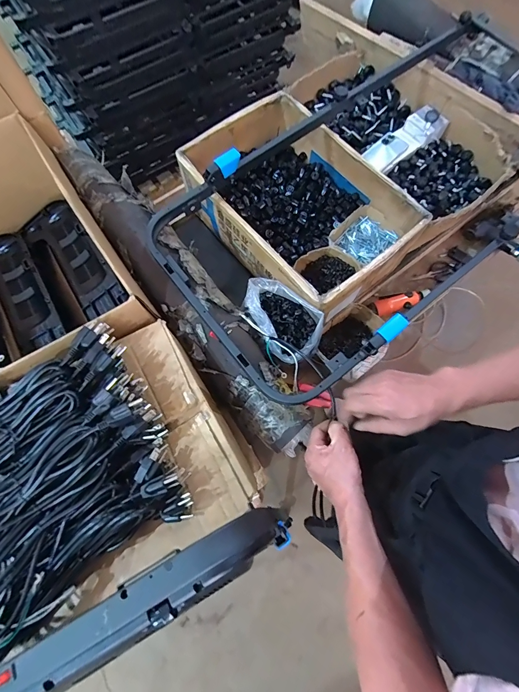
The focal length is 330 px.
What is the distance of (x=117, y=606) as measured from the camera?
1.082 feet

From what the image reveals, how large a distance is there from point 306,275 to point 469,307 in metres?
0.987

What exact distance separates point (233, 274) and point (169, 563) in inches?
32.47

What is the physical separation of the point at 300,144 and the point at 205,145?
0.920ft

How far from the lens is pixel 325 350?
79.0cm

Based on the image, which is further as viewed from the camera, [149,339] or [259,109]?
[259,109]

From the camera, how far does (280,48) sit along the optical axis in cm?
156.7

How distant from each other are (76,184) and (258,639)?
156.9 cm

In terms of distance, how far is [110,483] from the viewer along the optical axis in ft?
1.519

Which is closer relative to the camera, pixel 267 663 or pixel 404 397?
pixel 404 397

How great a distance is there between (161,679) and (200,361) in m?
1.320

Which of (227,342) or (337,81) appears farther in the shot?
(337,81)

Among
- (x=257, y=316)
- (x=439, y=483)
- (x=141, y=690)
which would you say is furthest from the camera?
(x=141, y=690)

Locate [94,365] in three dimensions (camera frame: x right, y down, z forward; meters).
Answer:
(-0.249, 0.030, 0.490)

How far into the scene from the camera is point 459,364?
4.850 ft

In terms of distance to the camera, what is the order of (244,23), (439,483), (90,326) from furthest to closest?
(244,23) > (90,326) > (439,483)

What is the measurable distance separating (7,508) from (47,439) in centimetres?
9.5

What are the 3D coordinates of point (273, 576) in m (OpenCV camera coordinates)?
(0.054, 0.896, 1.265)

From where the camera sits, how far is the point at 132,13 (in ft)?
3.633

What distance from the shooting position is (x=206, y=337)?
0.612 meters

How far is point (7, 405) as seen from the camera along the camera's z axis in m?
0.478

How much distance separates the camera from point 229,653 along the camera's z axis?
1.175 metres

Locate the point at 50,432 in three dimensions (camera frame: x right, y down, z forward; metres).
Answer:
(-0.314, 0.130, 0.490)
